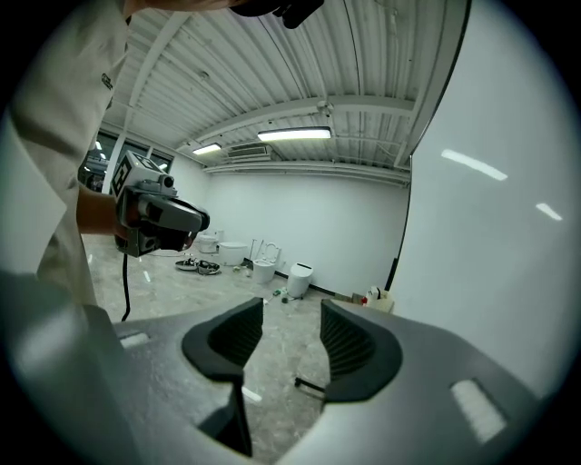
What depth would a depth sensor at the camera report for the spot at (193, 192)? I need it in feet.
Approximately 13.4 ft

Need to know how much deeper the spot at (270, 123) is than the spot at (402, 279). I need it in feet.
Approximately 5.2 ft

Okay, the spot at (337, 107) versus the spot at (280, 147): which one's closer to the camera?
The spot at (337, 107)

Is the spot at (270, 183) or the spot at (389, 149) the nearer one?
The spot at (389, 149)

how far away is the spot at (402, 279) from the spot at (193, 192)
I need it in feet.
Approximately 18.2 ft

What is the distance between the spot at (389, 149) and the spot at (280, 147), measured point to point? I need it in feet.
Approximately 7.2 ft

